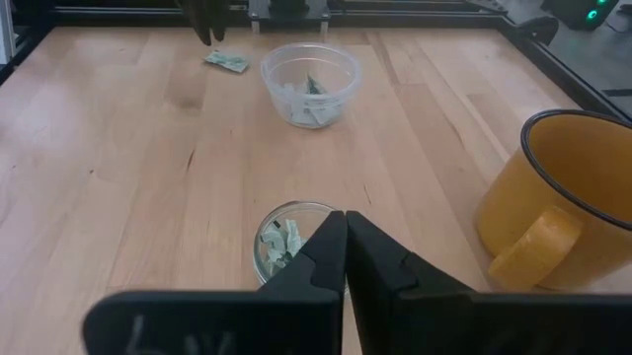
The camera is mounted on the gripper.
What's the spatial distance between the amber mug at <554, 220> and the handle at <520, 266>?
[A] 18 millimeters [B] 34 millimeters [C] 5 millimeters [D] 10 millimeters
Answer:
[B] 34 millimeters
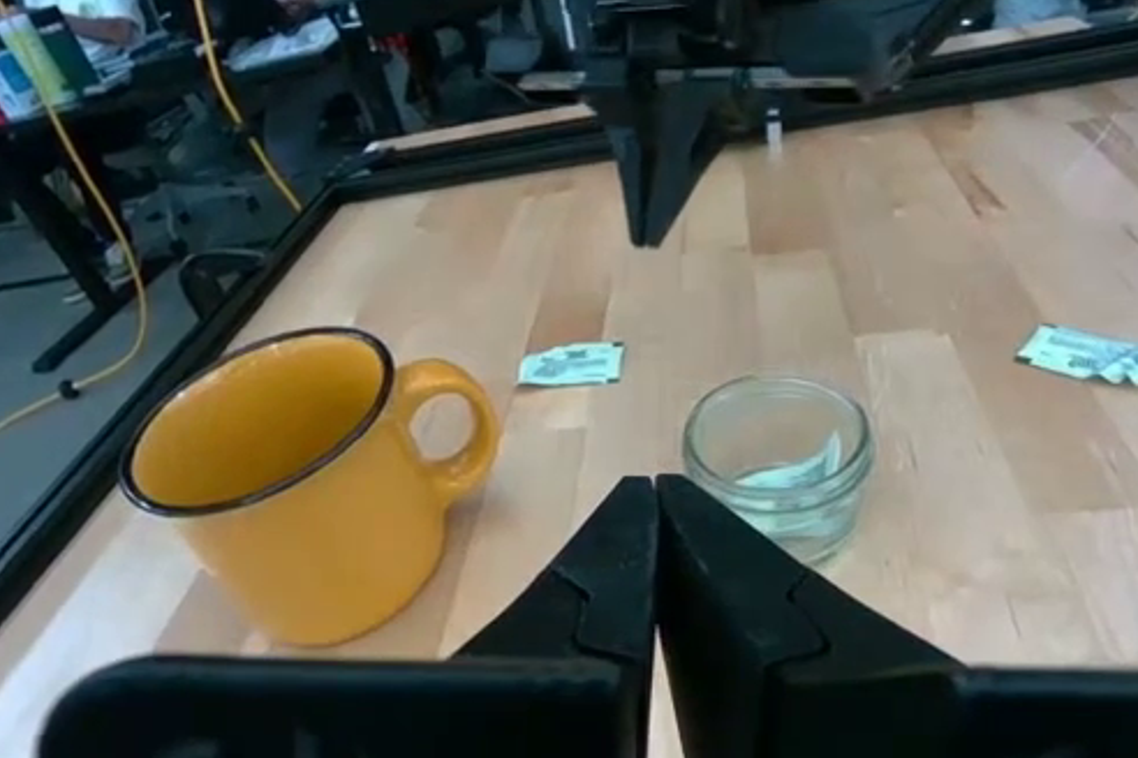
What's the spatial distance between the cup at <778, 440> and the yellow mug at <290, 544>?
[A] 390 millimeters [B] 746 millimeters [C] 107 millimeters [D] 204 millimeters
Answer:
[D] 204 millimeters
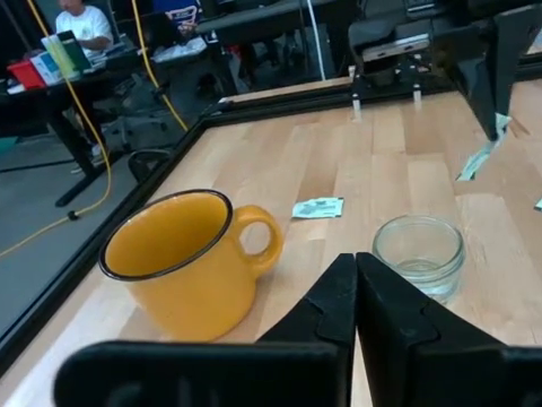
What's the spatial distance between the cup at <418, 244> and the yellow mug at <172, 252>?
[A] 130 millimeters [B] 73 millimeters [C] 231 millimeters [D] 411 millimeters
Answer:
[C] 231 millimeters
